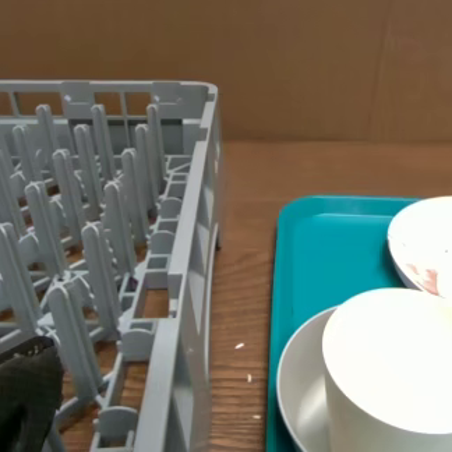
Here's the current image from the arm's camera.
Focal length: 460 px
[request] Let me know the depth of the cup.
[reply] 19.6 centimeters
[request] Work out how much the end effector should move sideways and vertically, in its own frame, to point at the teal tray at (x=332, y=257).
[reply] Right 4.6 centimeters; down 14.4 centimeters
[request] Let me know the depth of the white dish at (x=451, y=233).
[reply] 41.9 centimeters
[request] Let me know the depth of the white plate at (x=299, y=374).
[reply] 25.4 centimeters
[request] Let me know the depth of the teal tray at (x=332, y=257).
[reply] 39.5 centimeters
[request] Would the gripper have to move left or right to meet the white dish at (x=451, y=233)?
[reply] Right
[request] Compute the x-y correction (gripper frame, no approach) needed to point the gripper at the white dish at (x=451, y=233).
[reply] Right 15.9 centimeters; down 13.8 centimeters
